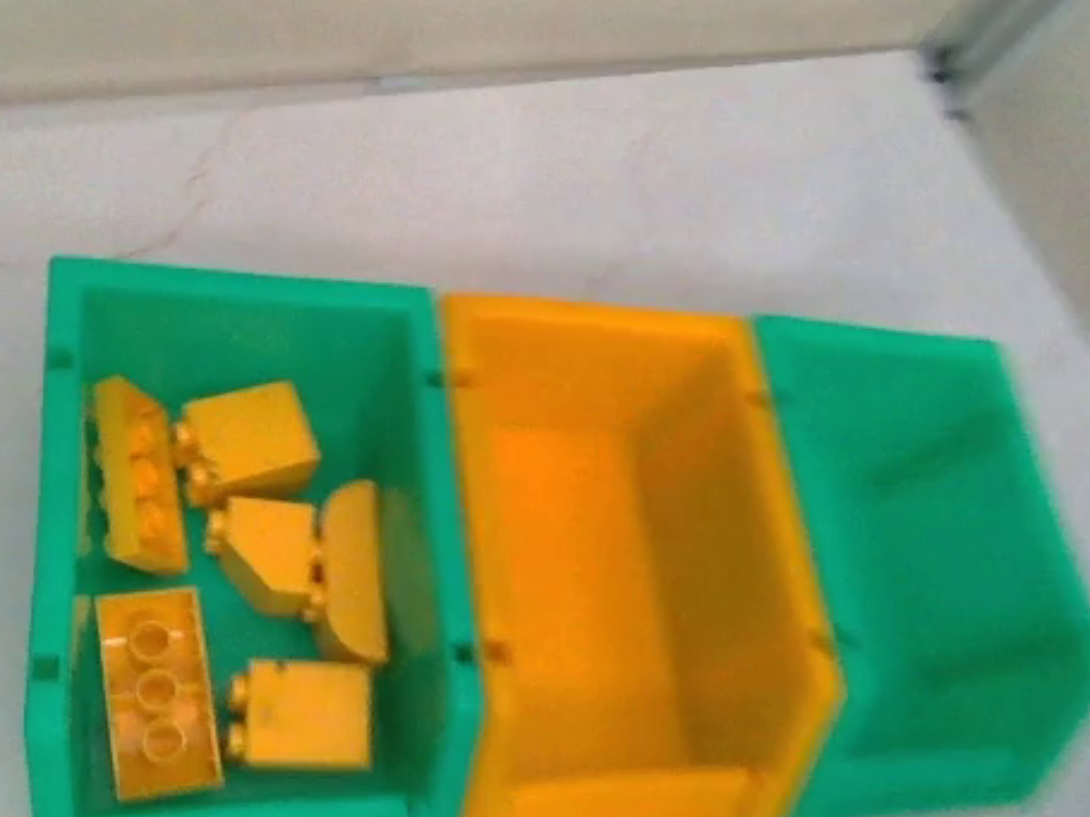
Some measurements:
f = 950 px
Q1. Which would take less wrapping paper to cover completely, the green container near [185, 331] or the yellow lego near [164, 751]?
A1. the yellow lego

Q2. If both were equally far from the lens, would the yellow studded plastic brick near [303, 712] block more of the view behind it than the green container near [185, 331]?
A2. no

